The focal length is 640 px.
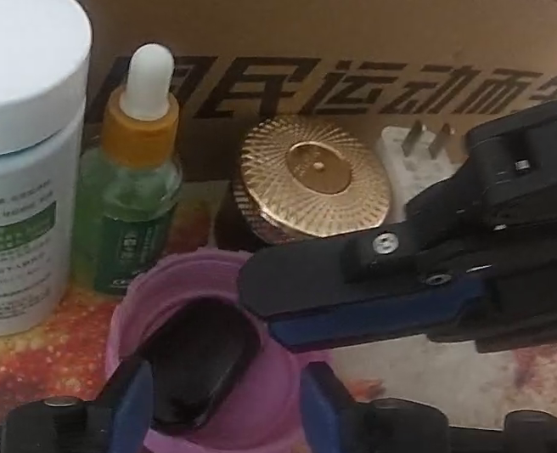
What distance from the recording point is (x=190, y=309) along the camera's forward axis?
190 millimetres

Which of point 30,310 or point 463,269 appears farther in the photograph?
point 30,310

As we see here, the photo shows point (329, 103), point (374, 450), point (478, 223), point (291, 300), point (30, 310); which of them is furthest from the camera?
point (329, 103)

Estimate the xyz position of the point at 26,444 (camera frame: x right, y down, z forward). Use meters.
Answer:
(-0.037, 0.032, 0.085)

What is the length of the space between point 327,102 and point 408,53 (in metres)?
0.036

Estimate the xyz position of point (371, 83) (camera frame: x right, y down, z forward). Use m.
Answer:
(0.036, -0.054, 0.237)

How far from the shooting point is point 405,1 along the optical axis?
0.203 metres

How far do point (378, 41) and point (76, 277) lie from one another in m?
0.133

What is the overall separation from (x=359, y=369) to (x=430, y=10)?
131 mm

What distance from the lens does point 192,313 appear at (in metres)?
0.188

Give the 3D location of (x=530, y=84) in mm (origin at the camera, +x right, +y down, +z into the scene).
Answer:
(117, -65, 273)

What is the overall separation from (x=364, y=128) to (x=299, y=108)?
0.127 feet

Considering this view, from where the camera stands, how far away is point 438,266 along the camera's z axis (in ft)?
0.445

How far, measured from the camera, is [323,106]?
0.241m

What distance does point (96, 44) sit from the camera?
0.176 metres

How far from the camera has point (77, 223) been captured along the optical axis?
18.3cm

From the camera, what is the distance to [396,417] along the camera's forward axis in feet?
0.319

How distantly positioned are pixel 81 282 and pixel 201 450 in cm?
7.7

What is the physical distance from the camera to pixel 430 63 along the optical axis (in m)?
0.237

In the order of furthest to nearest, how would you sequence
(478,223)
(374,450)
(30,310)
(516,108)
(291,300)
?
(516,108)
(30,310)
(291,300)
(478,223)
(374,450)

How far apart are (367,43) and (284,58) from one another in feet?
0.100

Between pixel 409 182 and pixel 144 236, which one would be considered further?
pixel 409 182

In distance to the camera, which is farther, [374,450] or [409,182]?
[409,182]
